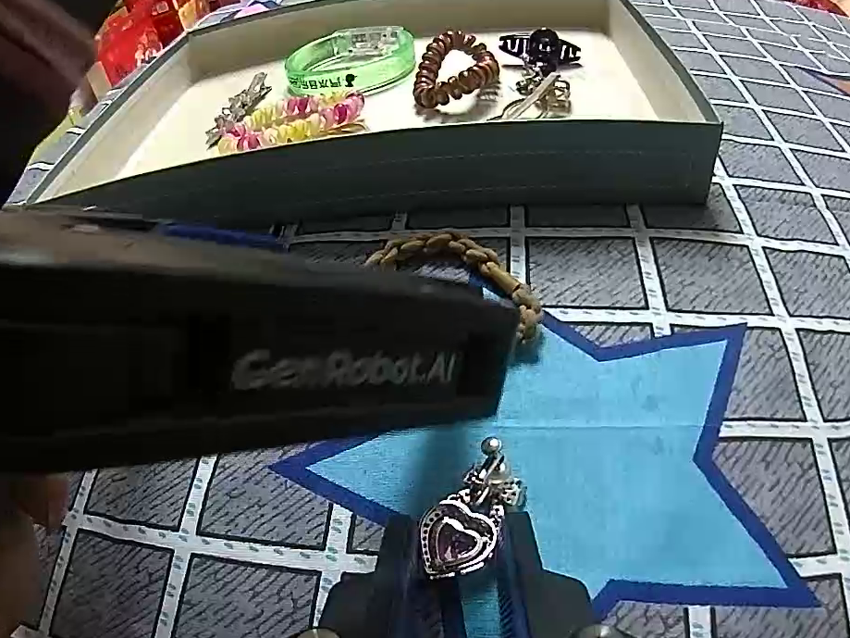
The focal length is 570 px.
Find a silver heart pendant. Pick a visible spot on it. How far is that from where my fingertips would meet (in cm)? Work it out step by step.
Where the fingertips would meet: pixel (457, 549), depth ≈ 12.9 cm
Silver heart pendant: pixel (460, 538), depth ≈ 12.4 cm
Ahead = object depth - fingertip depth = 12.4 - 12.9 = -0.5 cm
Right of the fingertips ≈ 0.1 cm
Down from the fingertips ≈ -0.4 cm
Straight-line distance = √(ahead² + right² + down²) = √((-0.5)² + 0.1² + (-0.4)²) = 0.6 cm
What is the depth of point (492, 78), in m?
0.238
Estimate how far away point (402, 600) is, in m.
0.089
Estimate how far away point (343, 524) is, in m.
0.135
